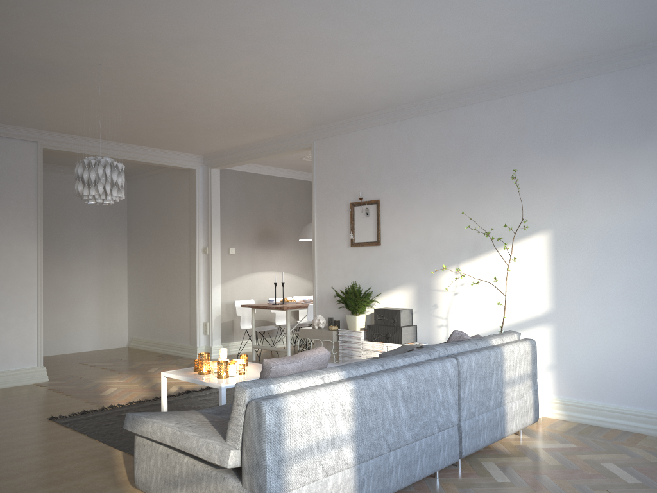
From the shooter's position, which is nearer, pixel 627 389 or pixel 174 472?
pixel 174 472

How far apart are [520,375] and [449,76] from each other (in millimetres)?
2444

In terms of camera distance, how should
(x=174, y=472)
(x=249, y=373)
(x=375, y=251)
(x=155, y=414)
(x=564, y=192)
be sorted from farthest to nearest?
(x=375, y=251)
(x=564, y=192)
(x=249, y=373)
(x=155, y=414)
(x=174, y=472)

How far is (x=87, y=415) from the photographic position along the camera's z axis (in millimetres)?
4817

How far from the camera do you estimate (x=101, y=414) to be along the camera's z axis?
15.8 ft

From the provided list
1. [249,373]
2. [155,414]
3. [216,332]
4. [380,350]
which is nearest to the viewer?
[155,414]

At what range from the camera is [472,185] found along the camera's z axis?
508cm

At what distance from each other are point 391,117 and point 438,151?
0.65 m

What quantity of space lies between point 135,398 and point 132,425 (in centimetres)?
274

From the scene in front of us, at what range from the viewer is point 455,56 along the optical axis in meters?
4.24

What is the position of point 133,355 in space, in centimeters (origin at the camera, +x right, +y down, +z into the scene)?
(-279, 144, 816)

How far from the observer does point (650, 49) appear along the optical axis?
406cm

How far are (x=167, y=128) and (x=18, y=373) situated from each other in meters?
3.09

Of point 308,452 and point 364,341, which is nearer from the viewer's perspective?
point 308,452

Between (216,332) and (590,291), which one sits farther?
(216,332)

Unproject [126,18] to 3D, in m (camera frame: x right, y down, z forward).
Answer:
(-1.26, -1.47, 3.53)

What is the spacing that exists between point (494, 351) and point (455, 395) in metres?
0.54

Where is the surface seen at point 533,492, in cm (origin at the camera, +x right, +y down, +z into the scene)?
(110, 127, 306)

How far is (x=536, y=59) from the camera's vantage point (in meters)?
4.32

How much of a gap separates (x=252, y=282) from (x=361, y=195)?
3.12 metres

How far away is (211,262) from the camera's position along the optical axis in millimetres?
7823

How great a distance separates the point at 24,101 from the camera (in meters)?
5.22

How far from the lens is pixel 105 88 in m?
4.89
